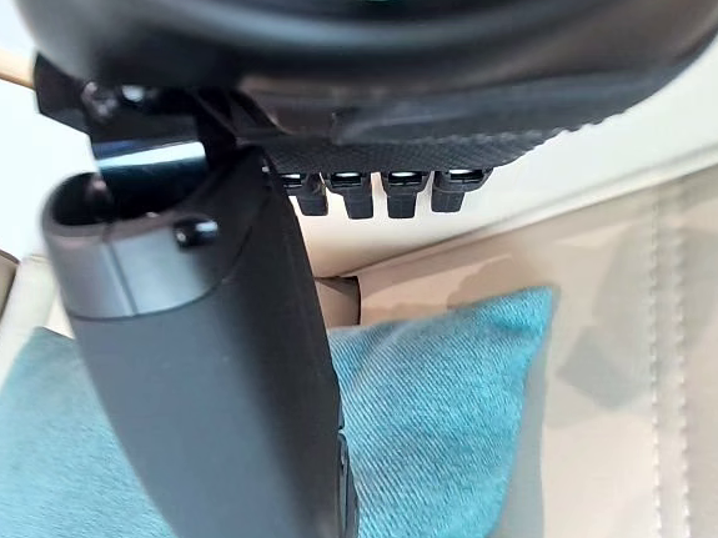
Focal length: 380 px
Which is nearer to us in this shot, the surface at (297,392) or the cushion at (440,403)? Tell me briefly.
I'd say the surface at (297,392).
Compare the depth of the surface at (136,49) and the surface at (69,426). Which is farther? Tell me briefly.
I think the surface at (69,426).
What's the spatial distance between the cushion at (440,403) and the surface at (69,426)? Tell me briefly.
About 22.7 centimetres, straight-line.
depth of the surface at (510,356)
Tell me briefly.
Roughly 16.3 centimetres.
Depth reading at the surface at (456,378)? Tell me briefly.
Estimated at 15.9 centimetres.
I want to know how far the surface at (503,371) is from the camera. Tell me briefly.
16.2 centimetres or so.
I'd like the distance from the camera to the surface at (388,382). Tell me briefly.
16.5 centimetres or so.
